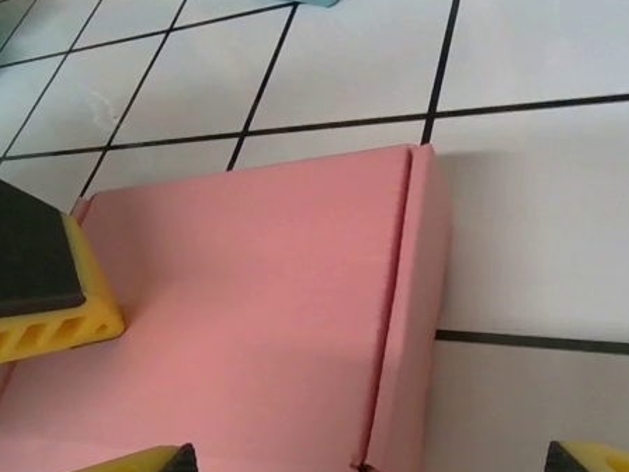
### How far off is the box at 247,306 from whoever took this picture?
17 cm.

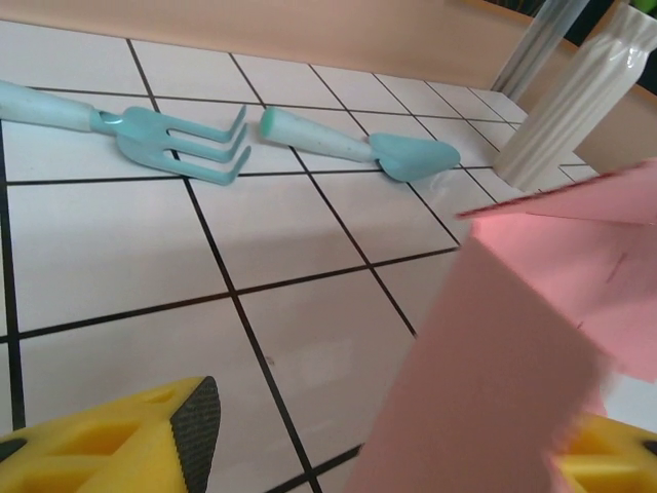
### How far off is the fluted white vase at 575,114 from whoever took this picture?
39 cm.

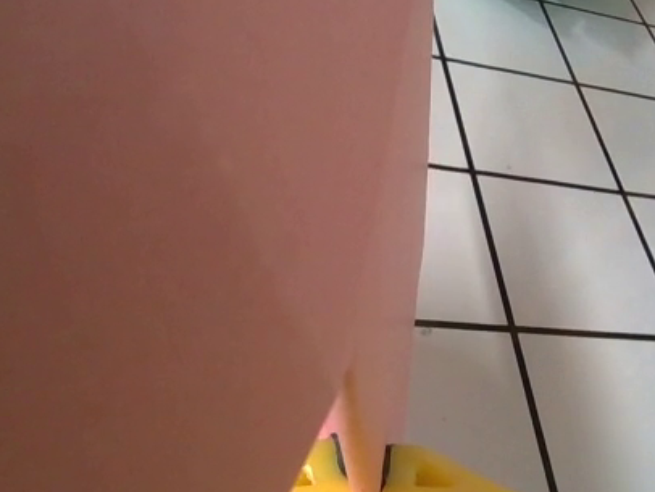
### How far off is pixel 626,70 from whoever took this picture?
46 cm.

